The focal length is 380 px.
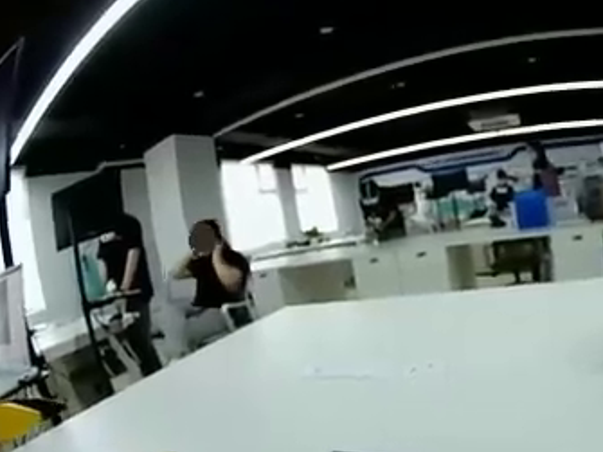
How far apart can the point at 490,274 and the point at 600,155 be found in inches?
111.89

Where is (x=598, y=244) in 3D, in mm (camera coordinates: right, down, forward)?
(1972, 62, 1989)

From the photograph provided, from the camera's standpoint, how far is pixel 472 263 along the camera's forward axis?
11.161 feet

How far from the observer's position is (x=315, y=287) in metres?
3.650

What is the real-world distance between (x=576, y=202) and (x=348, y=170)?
11.448 ft

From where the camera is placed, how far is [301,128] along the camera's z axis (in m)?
5.235

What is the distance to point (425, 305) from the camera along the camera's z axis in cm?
101.7

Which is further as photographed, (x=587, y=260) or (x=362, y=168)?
(x=362, y=168)

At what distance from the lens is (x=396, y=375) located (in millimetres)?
602

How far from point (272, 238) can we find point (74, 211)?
3.964 meters

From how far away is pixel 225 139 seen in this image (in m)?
4.985

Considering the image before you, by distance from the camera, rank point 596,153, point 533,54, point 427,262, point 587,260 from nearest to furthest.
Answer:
point 587,260, point 427,262, point 533,54, point 596,153

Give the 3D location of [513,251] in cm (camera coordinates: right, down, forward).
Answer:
(210.5, 21.6, 337.0)

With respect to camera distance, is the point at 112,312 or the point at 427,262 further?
the point at 427,262

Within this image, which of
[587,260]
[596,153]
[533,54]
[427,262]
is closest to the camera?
[587,260]

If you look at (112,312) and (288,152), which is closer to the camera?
(112,312)

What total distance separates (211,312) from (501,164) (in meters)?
4.397

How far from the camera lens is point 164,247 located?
4276 millimetres

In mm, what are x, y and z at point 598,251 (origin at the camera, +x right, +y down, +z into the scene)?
(1976, 113, 1990)

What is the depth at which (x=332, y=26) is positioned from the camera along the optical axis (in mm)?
2663

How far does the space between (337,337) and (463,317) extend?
31.4 centimetres

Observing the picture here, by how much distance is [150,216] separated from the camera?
4672 mm

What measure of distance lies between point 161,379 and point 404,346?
23.52 inches
